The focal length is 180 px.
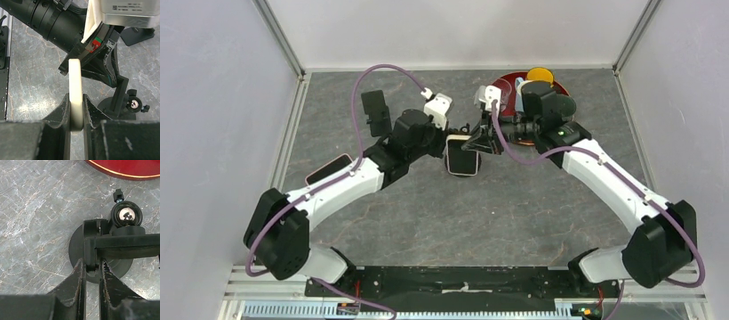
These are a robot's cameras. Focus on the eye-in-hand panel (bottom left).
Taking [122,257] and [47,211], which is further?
[47,211]

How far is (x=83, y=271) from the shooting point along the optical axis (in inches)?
4.55

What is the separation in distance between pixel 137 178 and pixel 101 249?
9.81 inches

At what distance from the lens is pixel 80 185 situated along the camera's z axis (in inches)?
13.79

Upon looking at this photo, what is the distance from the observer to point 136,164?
1.167 ft

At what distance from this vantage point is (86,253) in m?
0.13

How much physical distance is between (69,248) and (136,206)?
17.9 centimetres

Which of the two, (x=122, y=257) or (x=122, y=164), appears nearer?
(x=122, y=257)

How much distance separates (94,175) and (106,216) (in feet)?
0.29

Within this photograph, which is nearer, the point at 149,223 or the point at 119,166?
the point at 149,223

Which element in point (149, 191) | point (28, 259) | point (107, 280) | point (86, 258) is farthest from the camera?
point (149, 191)

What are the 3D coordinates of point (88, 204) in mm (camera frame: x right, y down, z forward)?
(17, -65, 341)

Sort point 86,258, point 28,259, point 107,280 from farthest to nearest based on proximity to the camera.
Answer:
point 28,259, point 86,258, point 107,280

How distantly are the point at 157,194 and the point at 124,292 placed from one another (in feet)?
1.04

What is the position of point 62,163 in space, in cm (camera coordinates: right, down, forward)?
(-3.4, -14.9, 36.2)

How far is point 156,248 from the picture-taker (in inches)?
5.17

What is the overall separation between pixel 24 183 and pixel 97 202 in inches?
5.57

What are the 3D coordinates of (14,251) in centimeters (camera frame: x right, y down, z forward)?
(-11.1, 1.9, 32.2)

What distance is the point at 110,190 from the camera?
34.7 centimetres

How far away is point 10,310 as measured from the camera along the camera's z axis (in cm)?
3.4

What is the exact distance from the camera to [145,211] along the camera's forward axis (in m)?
0.34

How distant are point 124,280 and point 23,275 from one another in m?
0.17

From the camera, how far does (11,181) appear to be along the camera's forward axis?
354mm
